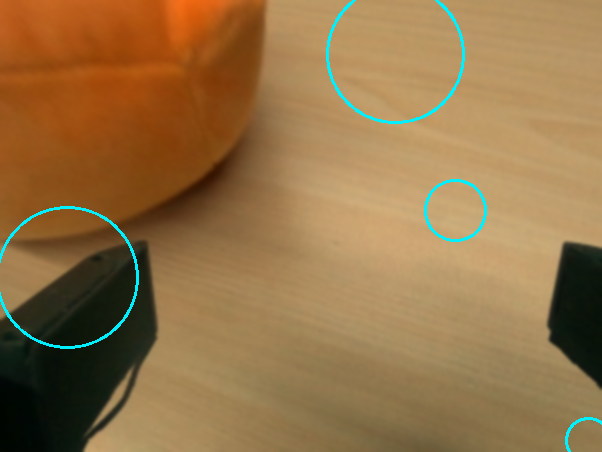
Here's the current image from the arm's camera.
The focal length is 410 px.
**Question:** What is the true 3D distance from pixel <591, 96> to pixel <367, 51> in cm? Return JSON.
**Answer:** {"result_cm": 10.9}

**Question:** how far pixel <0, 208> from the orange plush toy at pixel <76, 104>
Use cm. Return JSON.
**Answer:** {"result_cm": 4.2}

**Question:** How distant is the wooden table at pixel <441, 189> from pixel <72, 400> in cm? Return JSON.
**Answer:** {"result_cm": 14.6}

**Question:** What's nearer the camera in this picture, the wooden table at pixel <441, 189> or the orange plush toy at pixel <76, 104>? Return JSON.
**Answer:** {"result": "orange plush toy"}

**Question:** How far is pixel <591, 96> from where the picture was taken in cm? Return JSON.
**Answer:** {"result_cm": 18.6}

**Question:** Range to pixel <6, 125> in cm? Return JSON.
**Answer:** {"result_cm": 10.0}

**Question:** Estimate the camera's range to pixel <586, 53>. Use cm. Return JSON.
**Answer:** {"result_cm": 19.9}

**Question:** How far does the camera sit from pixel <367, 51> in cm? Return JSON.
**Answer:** {"result_cm": 21.1}

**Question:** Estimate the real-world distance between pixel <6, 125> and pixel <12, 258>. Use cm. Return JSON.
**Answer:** {"result_cm": 8.7}

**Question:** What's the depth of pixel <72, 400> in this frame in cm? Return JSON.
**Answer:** {"result_cm": 6.2}

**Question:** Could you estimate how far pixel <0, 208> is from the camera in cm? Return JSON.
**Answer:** {"result_cm": 11.8}

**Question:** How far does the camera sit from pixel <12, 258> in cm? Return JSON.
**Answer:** {"result_cm": 16.5}

